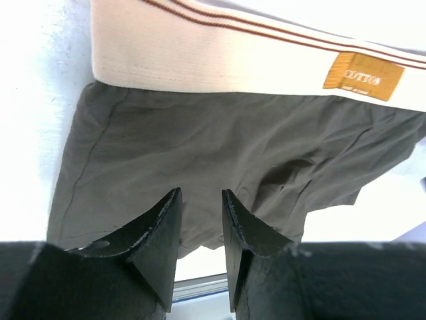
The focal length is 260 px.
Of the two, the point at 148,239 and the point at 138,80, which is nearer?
the point at 148,239

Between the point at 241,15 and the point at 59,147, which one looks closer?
the point at 241,15

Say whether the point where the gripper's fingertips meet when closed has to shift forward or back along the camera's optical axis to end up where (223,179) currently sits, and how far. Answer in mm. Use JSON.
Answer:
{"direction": "forward", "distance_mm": 60}

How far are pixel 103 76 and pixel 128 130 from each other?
3.4 cm

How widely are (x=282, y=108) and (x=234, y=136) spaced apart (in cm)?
3.8

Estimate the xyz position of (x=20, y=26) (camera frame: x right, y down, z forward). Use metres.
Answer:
(-0.074, -0.052, 0.100)

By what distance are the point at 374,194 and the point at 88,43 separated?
1.335 feet

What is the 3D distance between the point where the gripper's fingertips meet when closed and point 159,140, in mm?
42

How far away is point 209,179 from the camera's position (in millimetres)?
205

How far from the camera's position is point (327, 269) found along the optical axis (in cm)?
3.1

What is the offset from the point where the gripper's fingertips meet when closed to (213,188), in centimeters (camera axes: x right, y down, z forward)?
(0.7, 0.5, 6.5)

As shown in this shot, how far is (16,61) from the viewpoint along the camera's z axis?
108mm

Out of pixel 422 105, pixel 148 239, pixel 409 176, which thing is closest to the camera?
pixel 148 239

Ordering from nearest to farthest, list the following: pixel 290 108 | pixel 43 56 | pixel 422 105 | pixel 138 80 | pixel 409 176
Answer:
pixel 43 56, pixel 138 80, pixel 290 108, pixel 422 105, pixel 409 176

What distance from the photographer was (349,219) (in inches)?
16.98

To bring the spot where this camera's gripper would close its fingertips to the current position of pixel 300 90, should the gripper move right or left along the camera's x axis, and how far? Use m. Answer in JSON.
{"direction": "right", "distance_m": 0.064}

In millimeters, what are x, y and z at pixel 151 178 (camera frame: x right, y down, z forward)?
(-43, 12, 187)

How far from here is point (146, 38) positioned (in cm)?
11.8

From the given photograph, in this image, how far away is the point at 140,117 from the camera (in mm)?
148

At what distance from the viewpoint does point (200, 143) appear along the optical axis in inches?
7.07

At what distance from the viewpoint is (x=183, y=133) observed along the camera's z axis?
16.6cm

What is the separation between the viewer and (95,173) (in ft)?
0.535

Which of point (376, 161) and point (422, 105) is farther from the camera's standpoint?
point (376, 161)

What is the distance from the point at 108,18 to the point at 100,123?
0.172 ft

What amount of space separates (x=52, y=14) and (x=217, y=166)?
13.2 cm

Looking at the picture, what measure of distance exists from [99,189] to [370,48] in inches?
7.87

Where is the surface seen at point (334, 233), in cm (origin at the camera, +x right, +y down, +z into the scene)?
(22.0, 12.8, 46.0)
